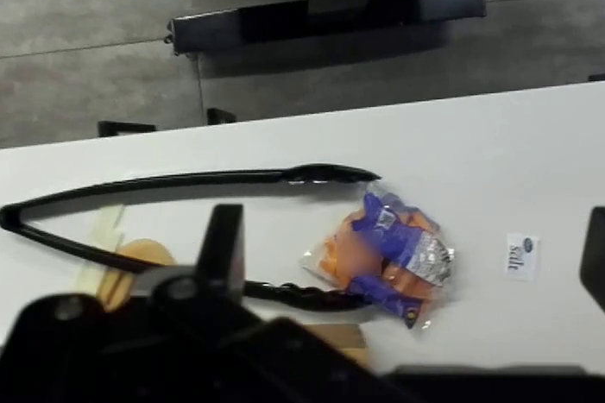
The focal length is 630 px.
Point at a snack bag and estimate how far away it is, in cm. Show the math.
Pixel: (382, 259)
Edge pixels: (340, 225), (442, 286)
Size in the image = √((442 - 340)² + (286 - 225)²) = 119 px
Actual size ≈ 9.2 cm
Depth = focal length × actual size / size in the image = 630 × 9.2 / 119 = 48.7 cm
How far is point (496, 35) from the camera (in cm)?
135.4
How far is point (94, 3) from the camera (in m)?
1.374
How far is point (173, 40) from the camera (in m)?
1.275
